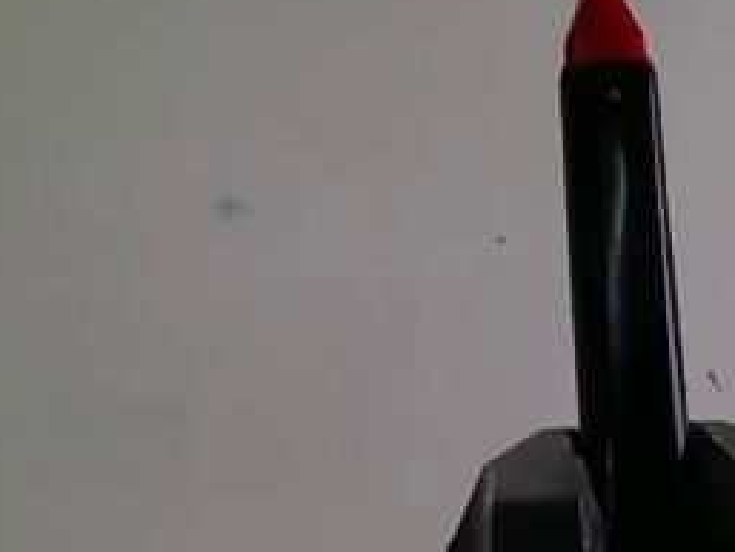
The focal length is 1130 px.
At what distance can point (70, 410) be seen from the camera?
17.6cm

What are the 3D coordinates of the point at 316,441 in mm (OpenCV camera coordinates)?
(-8, 28, 187)

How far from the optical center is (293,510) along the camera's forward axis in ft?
0.589

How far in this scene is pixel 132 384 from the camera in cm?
18.2

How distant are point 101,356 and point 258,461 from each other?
30 mm

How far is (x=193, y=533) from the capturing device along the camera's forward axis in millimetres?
173

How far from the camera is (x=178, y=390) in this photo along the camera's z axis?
0.604 ft

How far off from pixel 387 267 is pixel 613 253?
116 mm

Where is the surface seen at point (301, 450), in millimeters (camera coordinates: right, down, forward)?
(-11, 29, 185)

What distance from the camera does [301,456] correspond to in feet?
0.607

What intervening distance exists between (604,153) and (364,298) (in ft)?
0.362

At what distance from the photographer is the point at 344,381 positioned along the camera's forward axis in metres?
0.194

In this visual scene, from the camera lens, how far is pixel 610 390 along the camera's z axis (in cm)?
9.0

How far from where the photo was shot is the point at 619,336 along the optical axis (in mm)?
91

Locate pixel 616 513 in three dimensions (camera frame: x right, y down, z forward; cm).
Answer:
(2.0, 1.9, 8.6)
